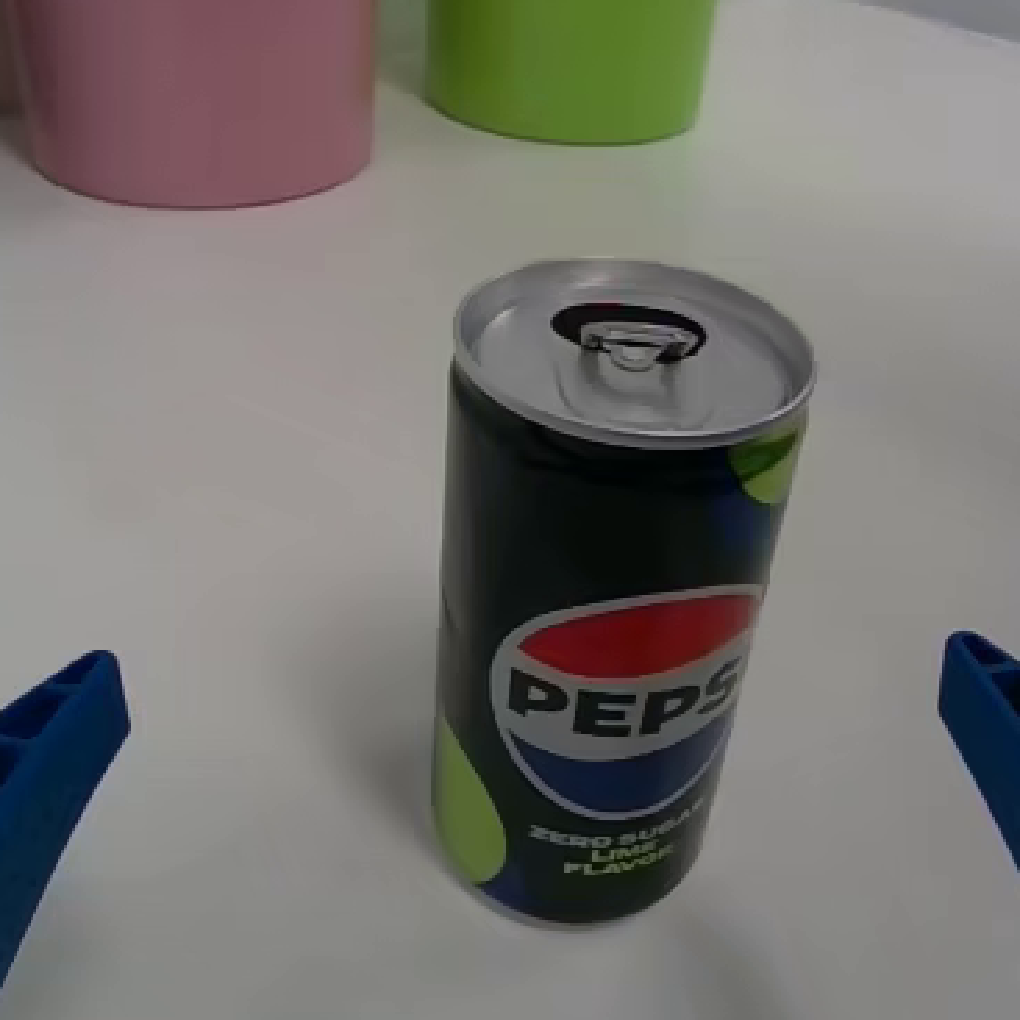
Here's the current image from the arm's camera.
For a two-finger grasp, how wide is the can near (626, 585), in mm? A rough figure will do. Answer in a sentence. Width-wise, the can near (626, 585) comes in at 49 mm.
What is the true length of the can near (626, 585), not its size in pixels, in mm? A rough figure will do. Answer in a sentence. Physically, the can near (626, 585) is about 113 mm in length.
